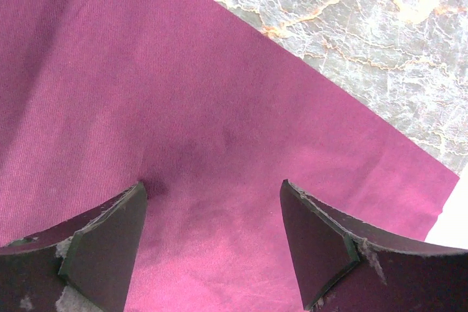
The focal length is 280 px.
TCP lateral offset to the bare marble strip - 12.8 cm right
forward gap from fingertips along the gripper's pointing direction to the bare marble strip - 9.4 cm
